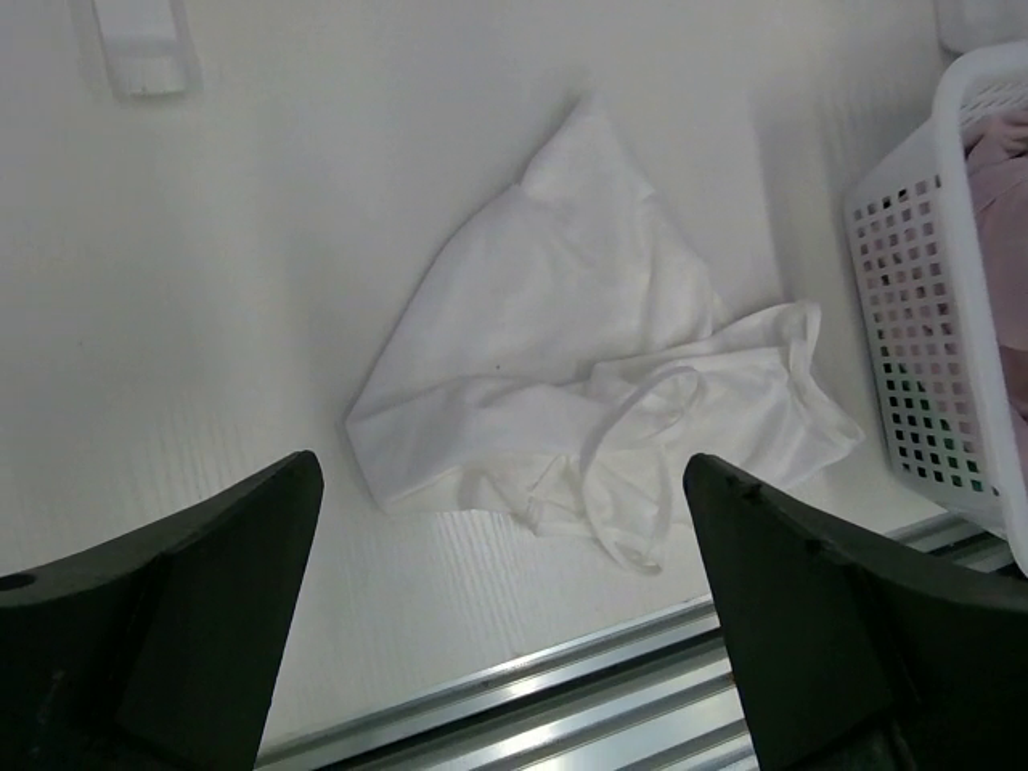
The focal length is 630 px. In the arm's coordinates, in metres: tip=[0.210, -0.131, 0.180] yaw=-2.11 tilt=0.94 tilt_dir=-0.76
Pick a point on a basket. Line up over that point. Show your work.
Basket: pixel (948, 322)
Spot straight below the gripper: (415, 442)
Offset right in the image ≈ 0.257 m
Offset up in the image ≈ 0.064 m
Image right, in the arm's axes = (cos(yaw), sin(yaw)) = (cos(-2.11), sin(-2.11)) = (-0.513, -0.858)
Image up, in the arm's axes = (-sin(yaw), cos(yaw)) = (0.858, -0.513)
Move = offset right × image right + offset up × image up = 0.257 × (-0.513, -0.858) + 0.064 × (0.858, -0.513) = (-0.077, -0.253) m
Target = tip + move = (0.210, -0.131) + (-0.077, -0.253) = (0.133, -0.384) m
Length of the move = √((-0.077)² + (-0.253)²) = 0.264 m
Already lined up (within 0.02 m)? 0.264 ≥ 0.02, so no
